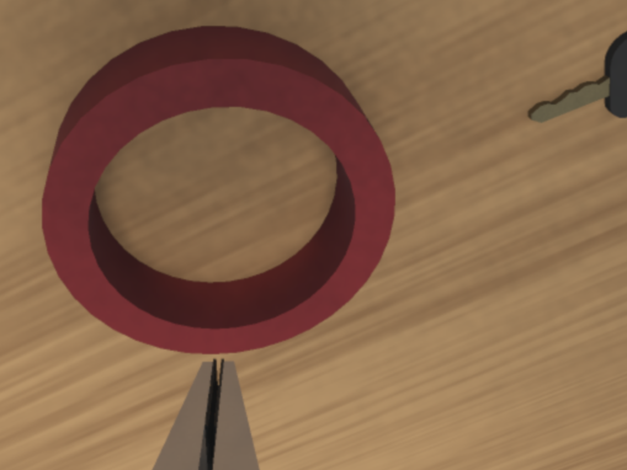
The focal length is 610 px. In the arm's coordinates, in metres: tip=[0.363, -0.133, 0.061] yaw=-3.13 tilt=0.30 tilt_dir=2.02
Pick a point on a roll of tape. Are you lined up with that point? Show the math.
Roll of tape: at (194, 84)
Where the gripper would land: (198, 189)
Offset right in the picture ~ 0.000 m
Offset up in the picture ~ 0.043 m
Picture right, in the arm's axes = (cos(yaw), sin(yaw)) = (cos(-3.13), sin(-3.13)) = (-1.000, -0.012)
Picture up, in the arm's axes = (-sin(yaw), cos(yaw)) = (0.012, -1.000)
Move = offset right * picture right + offset up * picture up = 0.000 * (-1.000, -0.012) + 0.043 * (0.012, -1.000) = (0.001, -0.043) m
Target = tip + move = (0.363, -0.133) + (0.001, -0.043) = (0.364, -0.176) m
Distance to move = sqrt(0.001**2 + (-0.043)**2) = 0.043 m
Lined up (within 0.02 m)? 0.043 >= 0.02, so no
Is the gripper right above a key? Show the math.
Key: at (623, 76)
Where the gripper would land: (198, 189)
Offset right in the picture ~ 0.130 m
Offset up in the picture ~ 0.029 m
Picture right, in the arm's axes = (cos(yaw), sin(yaw)) = (cos(-3.13), sin(-3.13)) = (-1.000, -0.012)
Picture up, in the arm's axes = (-sin(yaw), cos(yaw)) = (0.012, -1.000)
Move = offset right * picture right + offset up * picture up = 0.130 * (-1.000, -0.012) + 0.029 * (0.012, -1.000) = (-0.130, -0.031) m
Target = tip + move = (0.363, -0.133) + (-0.130, -0.031) = (0.233, -0.164) m
Distance to move = sqrt((-0.130)**2 + (-0.031)**2) = 0.134 m
Lined up (within 0.02 m)? 0.134 >= 0.02, so no
